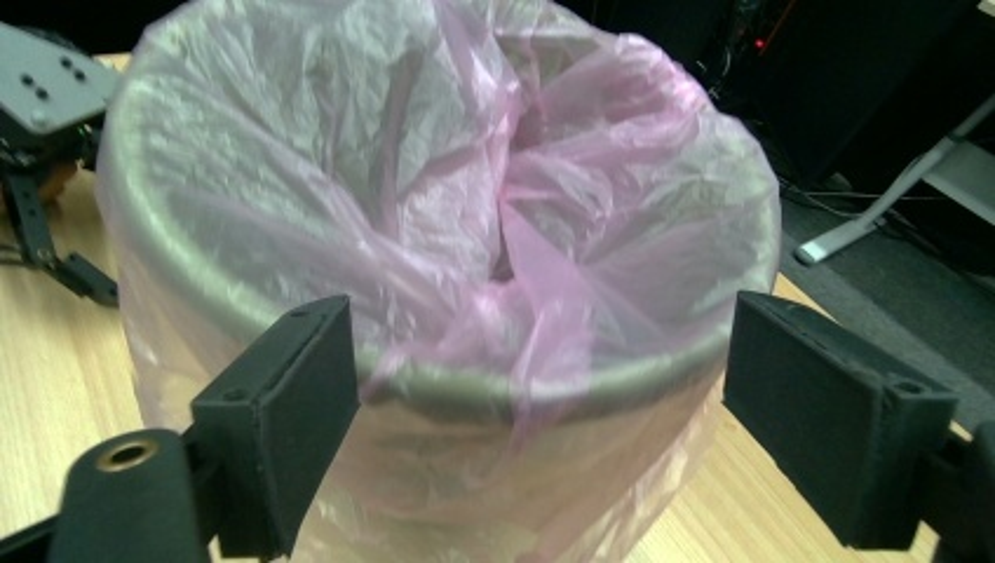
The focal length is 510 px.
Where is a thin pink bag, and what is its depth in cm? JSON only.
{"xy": [470, 200], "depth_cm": 19.7}
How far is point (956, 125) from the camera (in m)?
1.434
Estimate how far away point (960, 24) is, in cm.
119.7
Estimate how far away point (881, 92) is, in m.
1.352
